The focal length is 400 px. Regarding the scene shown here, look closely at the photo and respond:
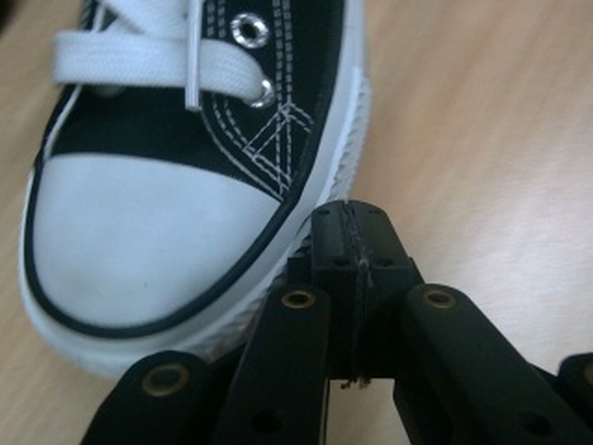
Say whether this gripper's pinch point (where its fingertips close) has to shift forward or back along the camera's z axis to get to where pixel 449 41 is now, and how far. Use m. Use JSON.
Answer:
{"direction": "forward", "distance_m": 0.029}

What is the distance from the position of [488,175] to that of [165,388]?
11.4 cm

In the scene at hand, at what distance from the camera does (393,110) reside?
138mm

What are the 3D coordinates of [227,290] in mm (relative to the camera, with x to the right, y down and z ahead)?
(-19, 18, 109)

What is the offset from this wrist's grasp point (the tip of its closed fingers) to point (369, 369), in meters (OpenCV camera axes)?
(0.002, 0.022, -0.032)

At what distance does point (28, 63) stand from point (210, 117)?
0.101 meters

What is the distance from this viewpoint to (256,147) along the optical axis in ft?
0.376

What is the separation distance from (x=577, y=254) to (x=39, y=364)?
6.70 inches

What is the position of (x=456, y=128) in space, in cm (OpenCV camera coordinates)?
(5.4, -3.1, 13.3)

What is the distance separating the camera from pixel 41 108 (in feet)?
0.513

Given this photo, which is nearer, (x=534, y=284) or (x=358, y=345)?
(x=358, y=345)

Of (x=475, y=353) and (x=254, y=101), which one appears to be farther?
(x=254, y=101)

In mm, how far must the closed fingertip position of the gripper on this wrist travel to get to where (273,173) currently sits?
29

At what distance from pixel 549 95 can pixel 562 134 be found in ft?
0.048

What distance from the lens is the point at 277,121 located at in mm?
115

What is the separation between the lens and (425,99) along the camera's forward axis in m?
0.138

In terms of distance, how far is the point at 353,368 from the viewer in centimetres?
8.1

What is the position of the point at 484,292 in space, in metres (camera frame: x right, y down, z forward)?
(0.056, 0.021, 0.119)

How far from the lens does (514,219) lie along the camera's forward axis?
0.403 ft

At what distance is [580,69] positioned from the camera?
5.20 inches

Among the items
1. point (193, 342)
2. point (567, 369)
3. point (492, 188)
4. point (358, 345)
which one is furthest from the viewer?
point (492, 188)

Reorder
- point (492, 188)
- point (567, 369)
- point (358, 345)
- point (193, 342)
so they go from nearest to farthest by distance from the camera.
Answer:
point (567, 369), point (358, 345), point (193, 342), point (492, 188)

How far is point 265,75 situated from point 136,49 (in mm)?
37

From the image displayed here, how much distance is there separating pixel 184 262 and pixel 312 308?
2.07 inches

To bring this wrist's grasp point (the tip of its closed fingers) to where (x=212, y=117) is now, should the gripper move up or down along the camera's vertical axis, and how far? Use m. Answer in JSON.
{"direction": "up", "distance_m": 0.037}

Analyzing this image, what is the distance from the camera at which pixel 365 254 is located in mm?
81

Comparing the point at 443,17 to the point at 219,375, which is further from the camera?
the point at 443,17
